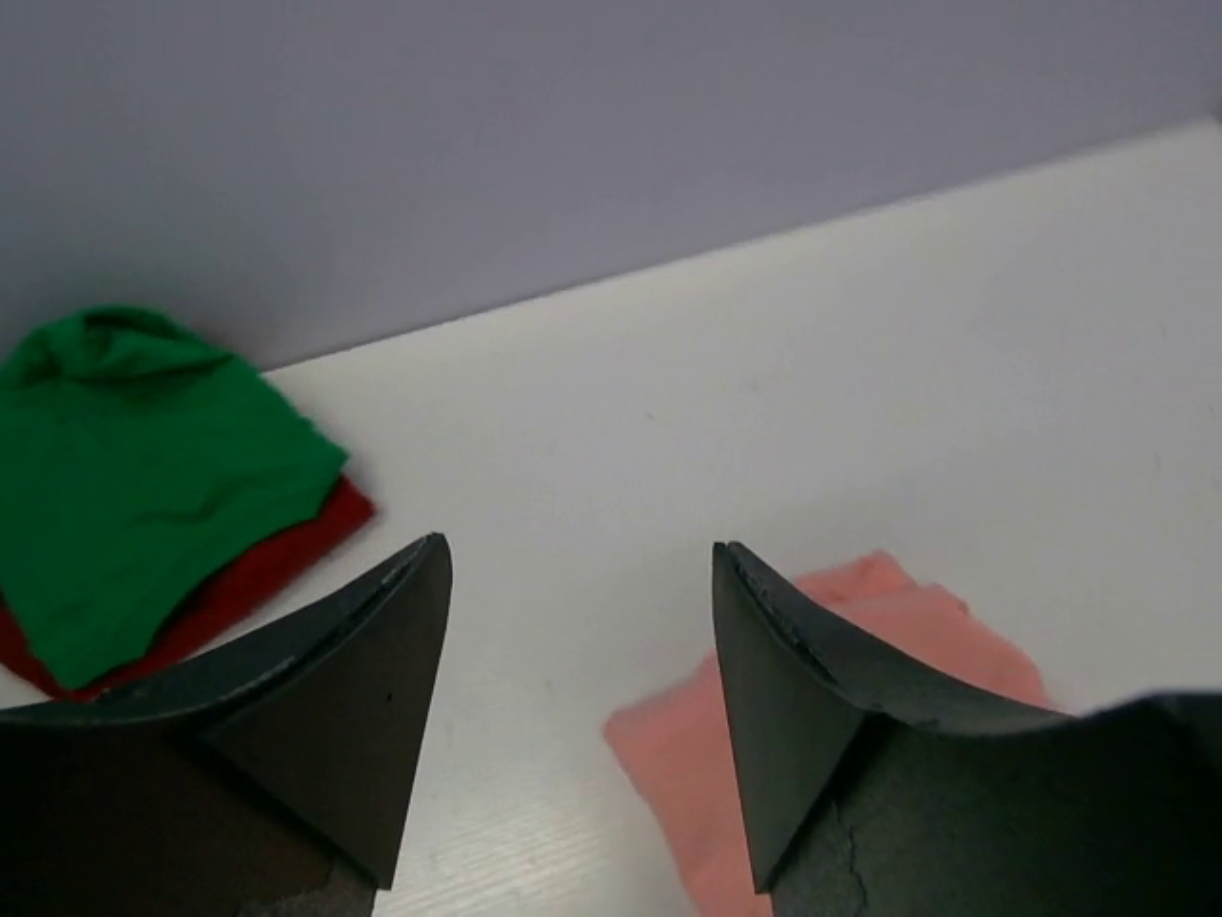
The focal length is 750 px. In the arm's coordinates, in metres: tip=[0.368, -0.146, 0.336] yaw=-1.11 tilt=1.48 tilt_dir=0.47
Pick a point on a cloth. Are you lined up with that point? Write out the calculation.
Cloth: at (669, 740)
Where the gripper would land if it went straight down: (621, 820)
Error right in the picture ≈ 0.025 m
Error up in the picture ≈ 0.033 m
Picture right, in the arm's axes = (cos(yaw), sin(yaw)) = (cos(-1.11), sin(-1.11)) = (0.445, -0.896)
Picture up, in the arm's axes = (-sin(yaw), cos(yaw)) = (0.896, 0.445)
Move = error right × picture right + error up × picture up = 0.025 × (0.445, -0.896) + 0.033 × (0.896, 0.445) = (0.041, -0.008) m
New position = tip + move = (0.368, -0.146) + (0.041, -0.008) = (0.409, -0.154) m
Length of the move = √(0.041² + (-0.008)²) = 0.042 m
Lined up (within 0.02 m)? 0.042 ≥ 0.02, so no
